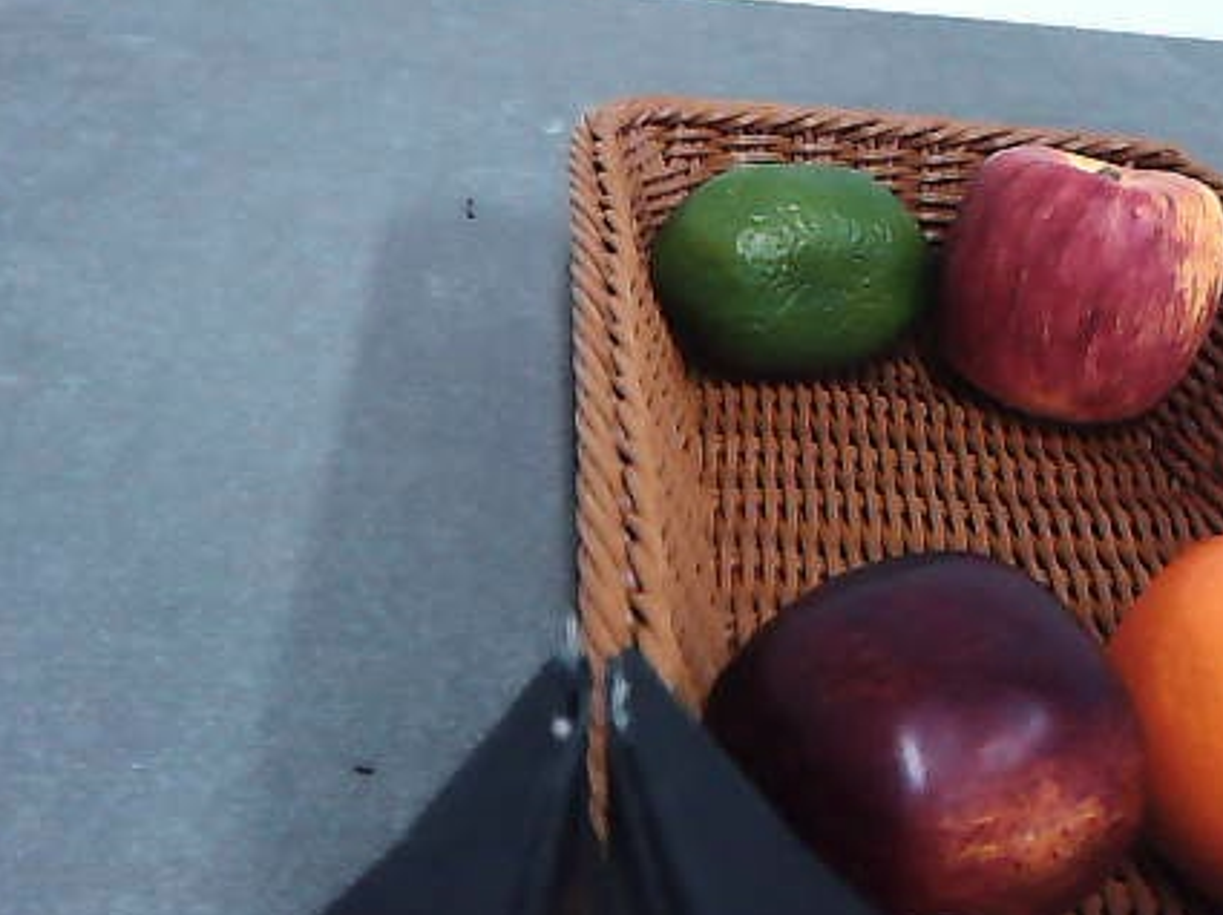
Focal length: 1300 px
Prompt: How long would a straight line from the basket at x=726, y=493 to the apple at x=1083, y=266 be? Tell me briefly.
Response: Somewhere around 4.1 inches.

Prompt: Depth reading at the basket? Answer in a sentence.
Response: I'd estimate 12.6 inches.

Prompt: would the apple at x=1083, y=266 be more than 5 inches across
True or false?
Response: False.

